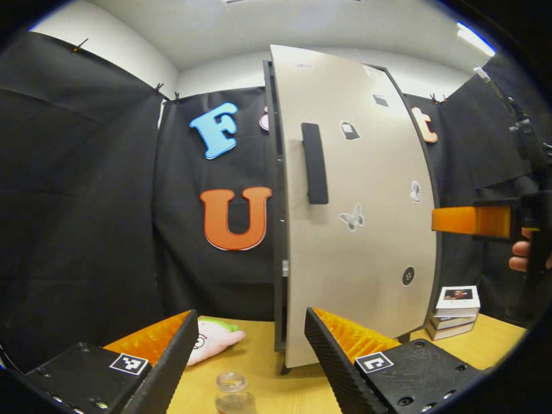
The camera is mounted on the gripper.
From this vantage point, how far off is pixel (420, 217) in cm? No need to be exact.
38 cm
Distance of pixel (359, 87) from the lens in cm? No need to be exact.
40 cm
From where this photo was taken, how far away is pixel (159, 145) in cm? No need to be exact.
89 cm
